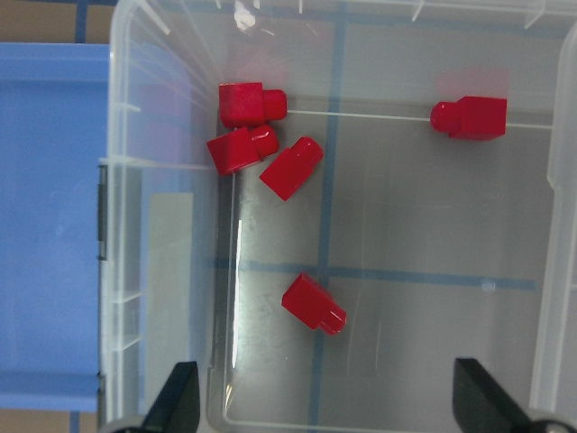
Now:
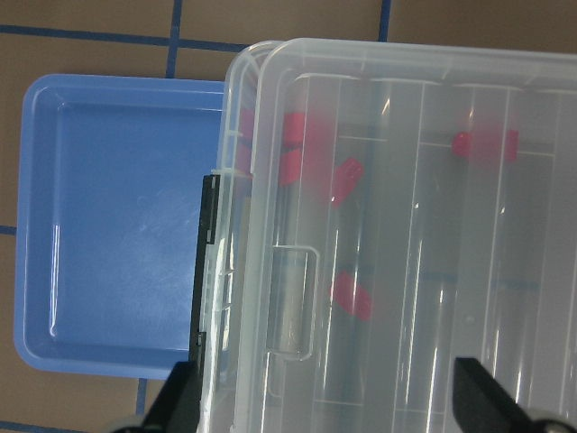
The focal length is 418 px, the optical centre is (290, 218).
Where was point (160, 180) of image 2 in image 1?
[78, 172]
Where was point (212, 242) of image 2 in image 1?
[105, 257]
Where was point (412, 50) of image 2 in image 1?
out of view
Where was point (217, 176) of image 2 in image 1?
[105, 167]
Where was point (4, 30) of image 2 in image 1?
out of view
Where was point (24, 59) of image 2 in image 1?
out of view
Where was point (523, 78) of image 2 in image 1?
[520, 19]
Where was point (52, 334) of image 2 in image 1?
out of view
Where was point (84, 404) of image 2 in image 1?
out of view
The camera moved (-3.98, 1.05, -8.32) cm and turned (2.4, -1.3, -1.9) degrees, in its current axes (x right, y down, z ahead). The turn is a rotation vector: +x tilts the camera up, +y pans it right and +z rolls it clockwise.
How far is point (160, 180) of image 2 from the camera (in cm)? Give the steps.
Same point in image 1: (78, 172)
Lens distortion: small
With the camera's turn undone = (78, 172) rotated by (-2.4, 1.3, 1.9) degrees = (92, 183)
Shift in x = 92 - 160 = -68 px
Pixels from centre = 92 - 290 = -198 px
Depth = (focal length · move right - pixels from centre · move ahead) / shift = (418 · (-3.98) - (-198) · (-8.32)) / (-68) = (-1663.64 - 1647.36) / (-68) = -3311 / (-68) = 48.7 cm
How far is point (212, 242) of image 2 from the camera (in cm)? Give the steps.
Same point in image 1: (105, 257)
Lens distortion: small
With the camera's turn undone = (105, 257) rotated by (-2.4, 1.3, 1.9) degrees = (114, 268)
Shift in x = 114 - 212 = -98 px
Pixels from centre = 114 - 290 = -176 px
Depth = (focal length · move right - pixels from centre · move ahead) / shift = (418 · (-3.98) - (-176) · (-8.32)) / (-98) = (-1663.64 - 1464.32) / (-98) = -3127.96 / (-98) = 31.9 cm
